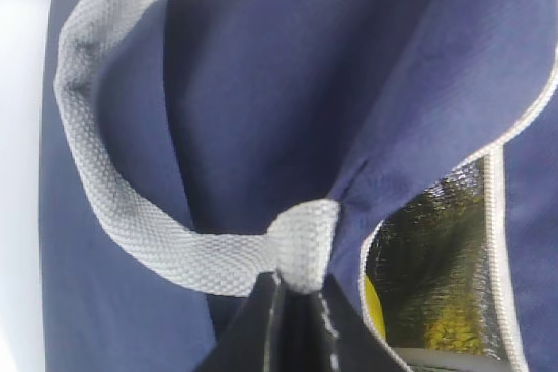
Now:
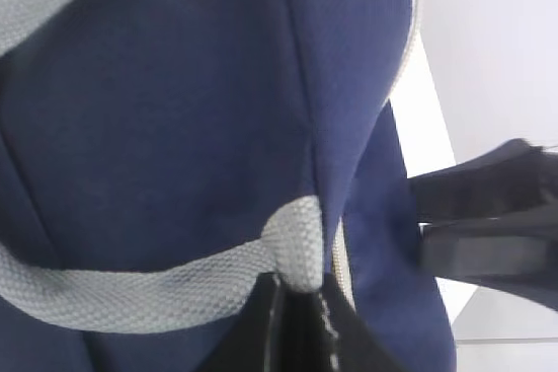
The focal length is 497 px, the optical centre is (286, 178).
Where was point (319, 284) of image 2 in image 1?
on the gripper
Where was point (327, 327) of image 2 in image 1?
on the gripper
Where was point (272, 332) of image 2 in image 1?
on the gripper
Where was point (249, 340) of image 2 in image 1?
on the gripper
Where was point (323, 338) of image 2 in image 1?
on the gripper
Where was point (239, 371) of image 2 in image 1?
on the gripper
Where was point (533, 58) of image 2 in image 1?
out of view
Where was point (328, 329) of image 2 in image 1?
on the gripper
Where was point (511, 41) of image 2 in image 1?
out of view
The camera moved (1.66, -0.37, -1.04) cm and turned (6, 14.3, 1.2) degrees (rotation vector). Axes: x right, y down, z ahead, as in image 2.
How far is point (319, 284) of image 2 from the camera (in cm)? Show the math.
Match in image 1: it moves with the camera, so can't triangulate
Depth by eye ~ 10.6 cm
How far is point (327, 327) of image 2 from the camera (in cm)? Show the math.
Match in image 1: it moves with the camera, so can't triangulate
Depth by eye ~ 9.0 cm
